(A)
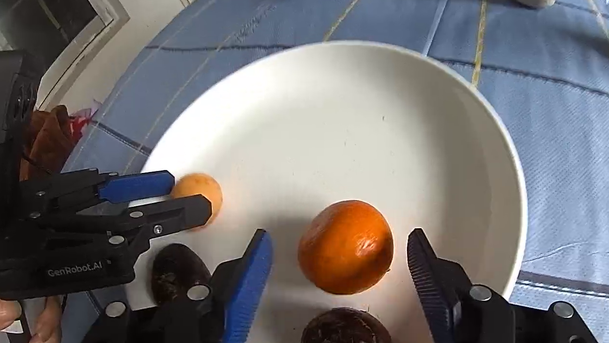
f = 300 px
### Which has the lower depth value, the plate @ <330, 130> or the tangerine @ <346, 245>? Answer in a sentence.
Between the tangerine @ <346, 245> and the plate @ <330, 130>, the nearer to the camera turns out to be the tangerine.

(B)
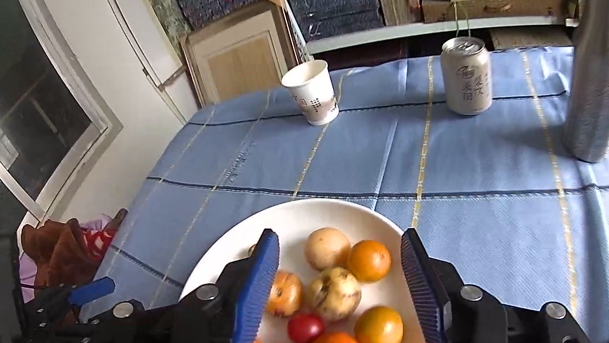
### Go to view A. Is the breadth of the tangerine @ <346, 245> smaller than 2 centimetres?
No.

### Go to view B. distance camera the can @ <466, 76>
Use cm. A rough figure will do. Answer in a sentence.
The distance from the camera to the can @ <466, 76> is 33 centimetres.

